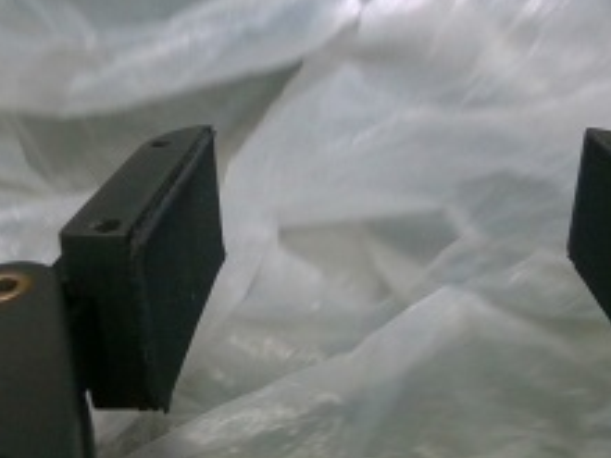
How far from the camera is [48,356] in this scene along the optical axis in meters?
0.065

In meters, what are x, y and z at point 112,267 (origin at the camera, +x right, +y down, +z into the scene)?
(-0.023, 0.005, 0.077)

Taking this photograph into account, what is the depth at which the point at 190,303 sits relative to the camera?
0.319ft

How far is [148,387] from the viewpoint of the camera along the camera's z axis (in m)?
0.083

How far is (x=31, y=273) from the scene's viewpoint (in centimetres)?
7.9

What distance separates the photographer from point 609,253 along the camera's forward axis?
0.316 feet

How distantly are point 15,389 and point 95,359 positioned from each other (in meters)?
0.021

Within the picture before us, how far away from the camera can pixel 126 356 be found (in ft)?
0.267

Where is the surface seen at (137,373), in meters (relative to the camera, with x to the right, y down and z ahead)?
(-0.022, 0.019, 0.082)

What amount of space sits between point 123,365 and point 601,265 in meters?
0.077

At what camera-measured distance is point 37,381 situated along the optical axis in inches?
2.44

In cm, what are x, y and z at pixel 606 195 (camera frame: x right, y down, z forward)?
(5.0, -0.6, 9.6)

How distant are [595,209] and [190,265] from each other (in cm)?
6.9

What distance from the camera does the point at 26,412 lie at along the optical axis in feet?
0.192

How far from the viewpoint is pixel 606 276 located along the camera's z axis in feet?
0.320
